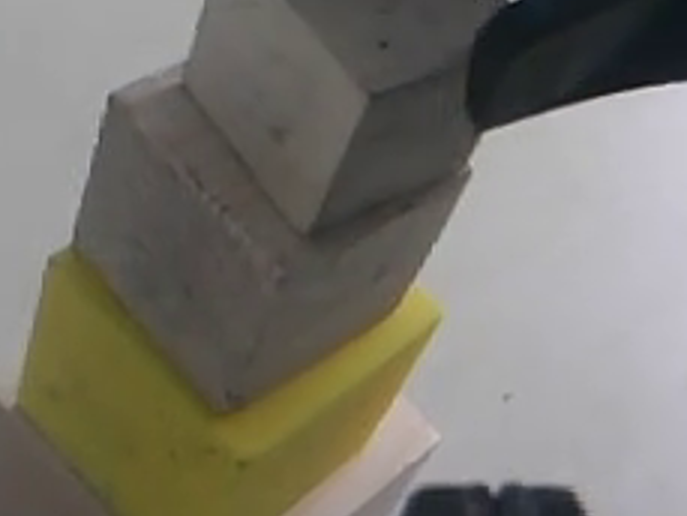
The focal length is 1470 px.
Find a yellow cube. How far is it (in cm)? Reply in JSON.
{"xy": [187, 472], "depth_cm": 30.0}
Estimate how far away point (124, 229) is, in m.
0.282
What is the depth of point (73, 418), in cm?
32.3
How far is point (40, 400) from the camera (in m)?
0.330
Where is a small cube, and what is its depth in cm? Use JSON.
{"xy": [349, 7], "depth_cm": 24.0}
